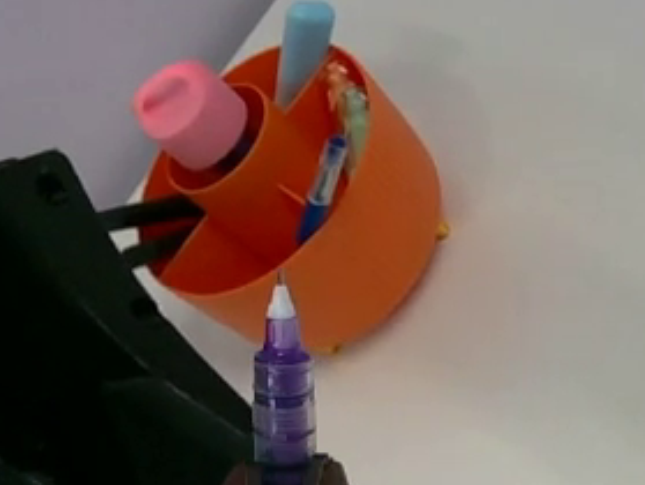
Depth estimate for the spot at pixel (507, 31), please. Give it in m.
Its depth is about 0.546 m.
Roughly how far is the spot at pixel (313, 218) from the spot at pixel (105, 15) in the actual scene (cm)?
I'd say 29.6 cm.
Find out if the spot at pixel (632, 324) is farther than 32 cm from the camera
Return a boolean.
True
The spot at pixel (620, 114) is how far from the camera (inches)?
Around 18.5 in.
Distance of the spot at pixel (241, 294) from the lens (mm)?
430 mm from the camera.
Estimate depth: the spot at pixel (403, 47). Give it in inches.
It's about 23.2 in away.
